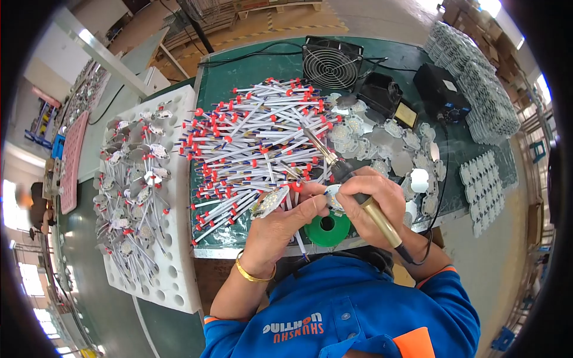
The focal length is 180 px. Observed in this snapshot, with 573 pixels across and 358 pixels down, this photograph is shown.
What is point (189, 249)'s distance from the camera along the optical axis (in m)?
0.341

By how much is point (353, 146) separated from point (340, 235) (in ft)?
0.578

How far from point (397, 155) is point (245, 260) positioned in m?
0.330

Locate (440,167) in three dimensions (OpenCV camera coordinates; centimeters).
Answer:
(37.1, -3.6, 30.9)

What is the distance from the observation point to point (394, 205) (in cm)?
16.1

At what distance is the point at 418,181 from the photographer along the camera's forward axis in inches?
11.56

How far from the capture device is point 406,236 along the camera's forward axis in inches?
8.12

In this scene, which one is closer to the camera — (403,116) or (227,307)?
(227,307)

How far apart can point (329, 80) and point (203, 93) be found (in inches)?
13.08

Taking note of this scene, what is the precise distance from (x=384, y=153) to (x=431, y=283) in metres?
0.269

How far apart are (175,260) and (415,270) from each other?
1.542ft

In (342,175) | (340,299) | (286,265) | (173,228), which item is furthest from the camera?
(286,265)

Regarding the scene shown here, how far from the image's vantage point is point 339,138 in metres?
0.339

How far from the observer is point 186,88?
39.5cm

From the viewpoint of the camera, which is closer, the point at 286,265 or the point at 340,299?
the point at 340,299

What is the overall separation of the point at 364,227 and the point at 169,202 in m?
0.359

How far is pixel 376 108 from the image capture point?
1.155ft

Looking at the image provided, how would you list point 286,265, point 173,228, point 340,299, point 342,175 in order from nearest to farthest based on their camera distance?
1. point 342,175
2. point 340,299
3. point 173,228
4. point 286,265

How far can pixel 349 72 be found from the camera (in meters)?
0.308

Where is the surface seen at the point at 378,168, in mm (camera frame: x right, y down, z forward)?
(192, -28, 333)

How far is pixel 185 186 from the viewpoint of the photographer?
1.194 feet

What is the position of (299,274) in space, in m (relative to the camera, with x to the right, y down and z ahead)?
(0.038, 0.210, 0.379)
